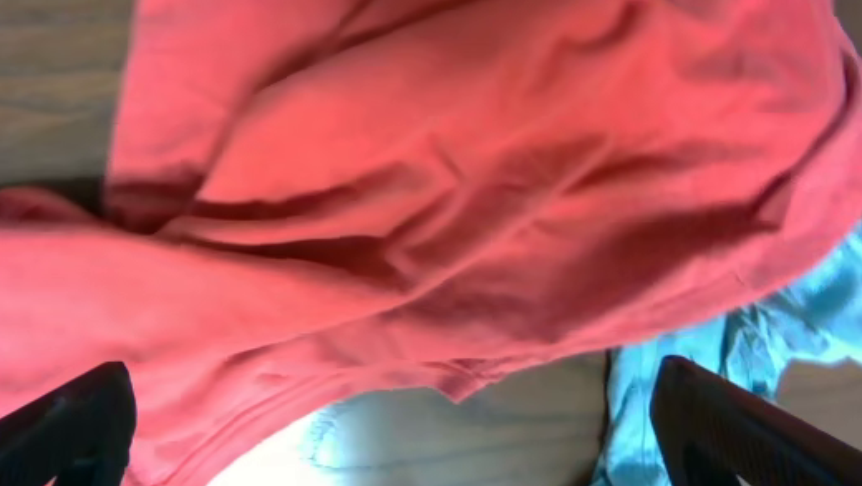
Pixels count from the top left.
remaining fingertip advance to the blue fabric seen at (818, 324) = 18.2 cm.
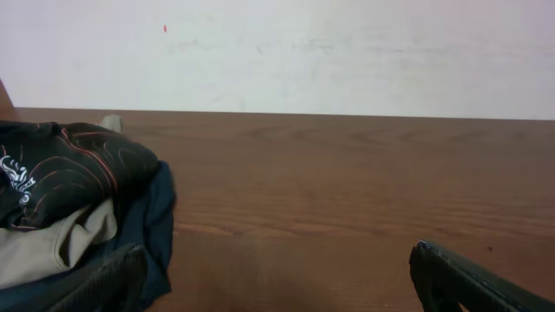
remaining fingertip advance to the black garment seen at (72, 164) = 15.1 cm.
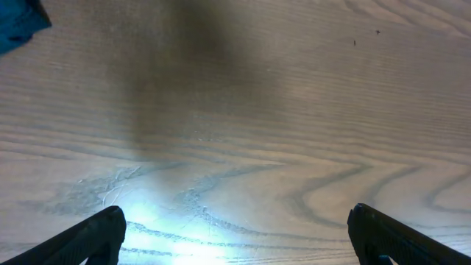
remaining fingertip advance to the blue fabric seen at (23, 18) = 12.9 cm.
